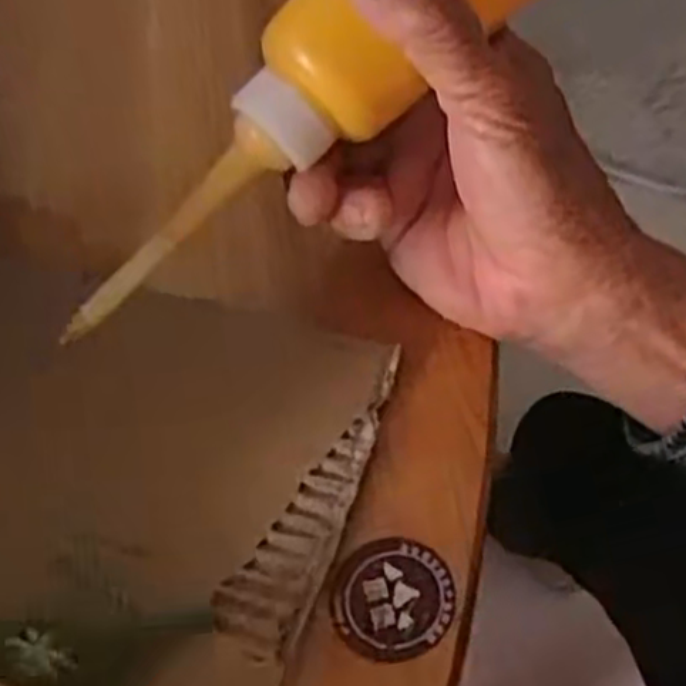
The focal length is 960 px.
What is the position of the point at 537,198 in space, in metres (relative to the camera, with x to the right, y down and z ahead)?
(0.054, -0.040, 0.263)

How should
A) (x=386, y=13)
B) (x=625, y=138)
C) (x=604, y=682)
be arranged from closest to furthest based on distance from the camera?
(x=386, y=13), (x=604, y=682), (x=625, y=138)

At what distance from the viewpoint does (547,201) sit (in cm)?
26.4

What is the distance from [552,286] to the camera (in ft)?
0.907

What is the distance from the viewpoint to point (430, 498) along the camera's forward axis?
27.9 centimetres

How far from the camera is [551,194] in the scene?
10.37 inches

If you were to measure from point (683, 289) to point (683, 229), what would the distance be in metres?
0.979

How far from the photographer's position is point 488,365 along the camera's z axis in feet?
0.988

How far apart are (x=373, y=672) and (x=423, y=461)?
6.2 cm

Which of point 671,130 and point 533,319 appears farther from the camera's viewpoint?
point 671,130

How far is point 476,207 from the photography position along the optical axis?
0.282 m

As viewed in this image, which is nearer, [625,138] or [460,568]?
[460,568]

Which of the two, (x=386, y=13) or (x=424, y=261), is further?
(x=424, y=261)

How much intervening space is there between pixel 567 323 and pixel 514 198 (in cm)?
4.4

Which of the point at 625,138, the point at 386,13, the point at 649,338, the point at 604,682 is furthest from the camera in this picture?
the point at 625,138

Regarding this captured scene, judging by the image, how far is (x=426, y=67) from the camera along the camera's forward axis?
261 mm

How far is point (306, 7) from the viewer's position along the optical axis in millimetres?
276

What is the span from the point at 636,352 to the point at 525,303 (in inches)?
1.50

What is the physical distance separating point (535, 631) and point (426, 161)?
2.344ft

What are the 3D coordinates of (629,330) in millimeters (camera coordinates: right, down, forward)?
(87, -4, 285)

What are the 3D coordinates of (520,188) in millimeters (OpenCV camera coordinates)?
(49, -43, 263)

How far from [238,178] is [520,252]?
85 mm

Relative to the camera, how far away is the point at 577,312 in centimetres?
28.3
